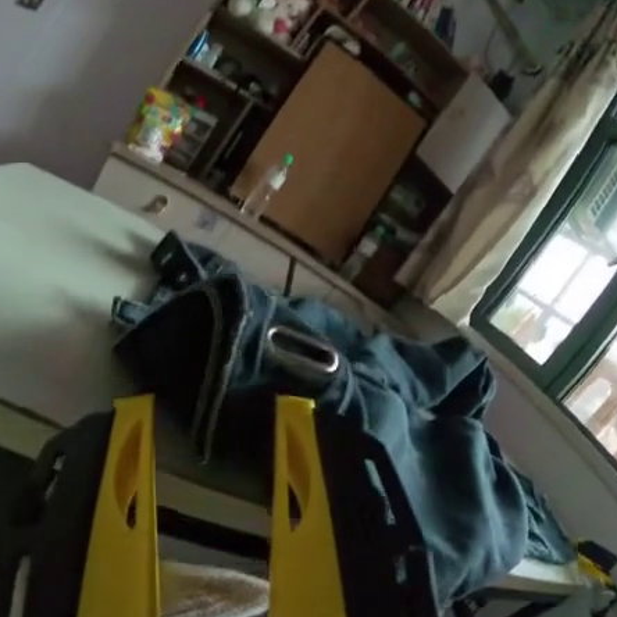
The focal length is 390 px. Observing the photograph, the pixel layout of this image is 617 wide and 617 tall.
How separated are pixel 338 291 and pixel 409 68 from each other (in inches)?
51.42

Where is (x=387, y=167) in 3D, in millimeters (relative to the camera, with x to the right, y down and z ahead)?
(420, -738, 2009)

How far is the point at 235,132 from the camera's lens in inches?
71.86

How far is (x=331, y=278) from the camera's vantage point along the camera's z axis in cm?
178.6

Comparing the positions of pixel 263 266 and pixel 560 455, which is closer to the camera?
pixel 560 455

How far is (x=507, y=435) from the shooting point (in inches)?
55.98

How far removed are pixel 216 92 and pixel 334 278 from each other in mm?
1102

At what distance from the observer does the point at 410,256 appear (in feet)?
6.731

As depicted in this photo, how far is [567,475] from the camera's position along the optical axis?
1163mm

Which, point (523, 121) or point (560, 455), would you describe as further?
point (523, 121)

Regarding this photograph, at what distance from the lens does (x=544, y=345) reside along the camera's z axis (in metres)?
1.890

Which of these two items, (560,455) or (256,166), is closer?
(560,455)

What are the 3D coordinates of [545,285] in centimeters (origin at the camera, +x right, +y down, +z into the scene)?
(133.1, -18.4, 203.5)

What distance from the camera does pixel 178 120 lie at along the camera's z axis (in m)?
1.680

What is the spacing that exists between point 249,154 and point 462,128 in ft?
3.804

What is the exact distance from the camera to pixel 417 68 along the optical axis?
1.987m

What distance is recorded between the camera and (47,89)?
1.708 m

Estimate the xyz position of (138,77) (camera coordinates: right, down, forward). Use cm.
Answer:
(-83.5, -130.4, 182.9)

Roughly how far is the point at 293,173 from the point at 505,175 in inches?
39.83

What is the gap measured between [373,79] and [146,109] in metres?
1.092

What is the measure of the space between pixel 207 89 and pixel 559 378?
7.131ft
